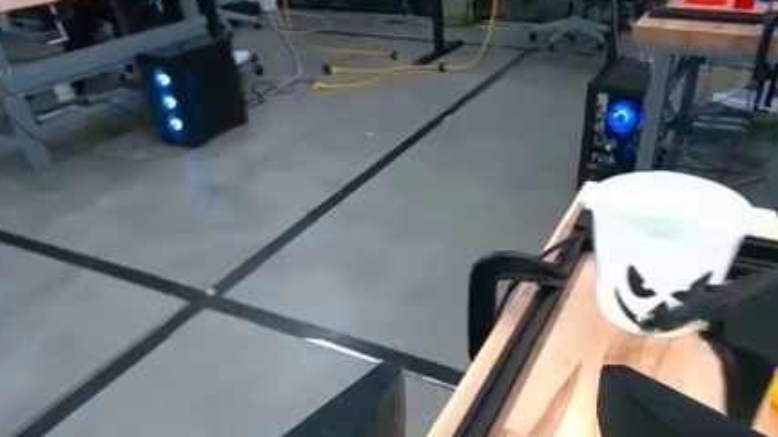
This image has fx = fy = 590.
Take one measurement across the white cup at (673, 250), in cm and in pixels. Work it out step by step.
Actual span ≈ 12.7 cm
Endpoints: (597, 264), (742, 239)
Span in the image = √((742 - 597)² + (264 - 239)²) = 147 px
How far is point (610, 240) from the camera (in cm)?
53.8
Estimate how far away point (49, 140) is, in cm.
338.9
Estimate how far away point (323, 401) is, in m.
1.678
